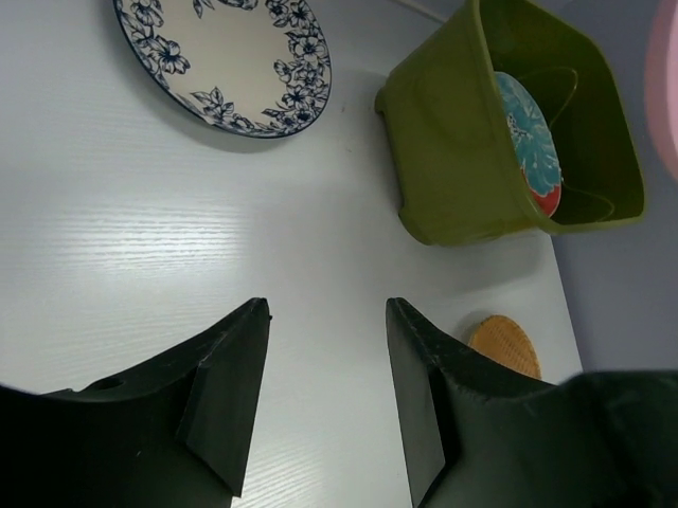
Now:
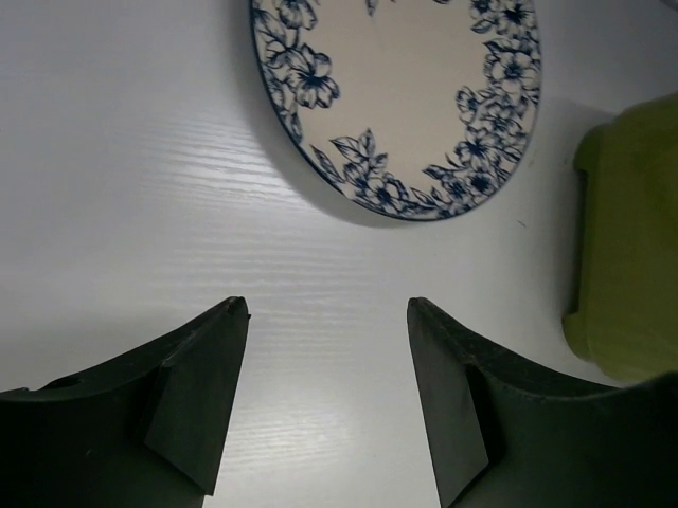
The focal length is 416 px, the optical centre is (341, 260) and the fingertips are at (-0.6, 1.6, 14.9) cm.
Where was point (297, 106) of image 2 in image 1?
[161, 71]
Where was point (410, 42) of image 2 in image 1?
[232, 34]
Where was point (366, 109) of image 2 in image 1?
[211, 74]
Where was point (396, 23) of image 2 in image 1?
[219, 22]
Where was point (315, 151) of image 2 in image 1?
[180, 97]
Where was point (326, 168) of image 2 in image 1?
[190, 106]
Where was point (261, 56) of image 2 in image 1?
[129, 38]
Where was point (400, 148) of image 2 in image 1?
[242, 97]
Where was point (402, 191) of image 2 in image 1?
[248, 123]
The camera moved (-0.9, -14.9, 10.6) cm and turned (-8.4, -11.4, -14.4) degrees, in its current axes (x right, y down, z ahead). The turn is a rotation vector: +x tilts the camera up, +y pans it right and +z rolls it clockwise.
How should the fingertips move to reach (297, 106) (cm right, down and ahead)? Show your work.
Same point in image 1: (161, 71)
Lens distortion: small
Corrected for the turn = (161, 71) rotated by (8.4, 11.4, 14.4) degrees = (301, -26)
Parallax in y = -26 - 106 = -132 px
Pixels from centre = -26 - 260 = -286 px
Depth = (focal length * move down - pixels from centre * move ahead) / parallax = (416 * (-14.9) - (-286) * 10.6) / (-132) = (-6198.4 - (-3031.6)) / (-132) = -3166.8 / (-132) = 24.0 cm
Right of the camera = (x - centre x) * depth / focal length = (297 - 341) * 24.0 / 416 = -2.5 cm
Down from the camera = (y - centre y) * depth / focal length = (106 - 260) * 24.0 / 416 = -8.9 cm
Offset = (right, down, depth) - fingertips = (-2.5, -8.9, 24.0) - (-0.6, 1.6, 14.9) = (-1.9, -10.5, 9.1) cm
Would the fingertips close on that exact spot? no
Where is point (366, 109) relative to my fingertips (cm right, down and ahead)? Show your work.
Same point in image 1: (211, 74)
Lens distortion: small
Corrected for the turn = (211, 74) rotated by (8.4, 11.4, 14.4) degrees = (350, -15)
Parallax in y = -15 - 109 = -124 px
Pixels from centre = -15 - 260 = -275 px
Depth = (focal length * move down - pixels from centre * move ahead) / parallax = (416 * (-14.9) - (-275) * 10.6) / (-124) = (-6198.4 - (-2915)) / (-124) = -3283.4 / (-124) = 26.5 cm
Right of the camera = (x - centre x) * depth / focal length = (366 - 341) * 26.5 / 416 = 1.6 cm
Down from the camera = (y - centre y) * depth / focal length = (109 - 260) * 26.5 / 416 = -9.6 cm
Offset = (right, down, depth) - fingertips = (1.6, -9.6, 26.5) - (-0.6, 1.6, 14.9) = (2.2, -11.2, 11.6) cm
Would the fingertips close on that exact spot? no
